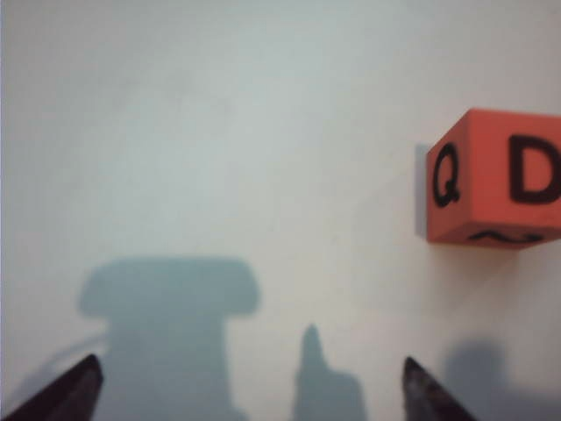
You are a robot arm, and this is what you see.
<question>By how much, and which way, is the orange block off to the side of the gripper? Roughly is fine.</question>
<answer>Roughly 94 millimeters to the right.</answer>
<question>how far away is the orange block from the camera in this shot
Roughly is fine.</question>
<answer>Depth: 169 millimeters.</answer>
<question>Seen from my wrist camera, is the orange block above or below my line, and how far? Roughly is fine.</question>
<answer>Roughly 6 millimeters up.</answer>
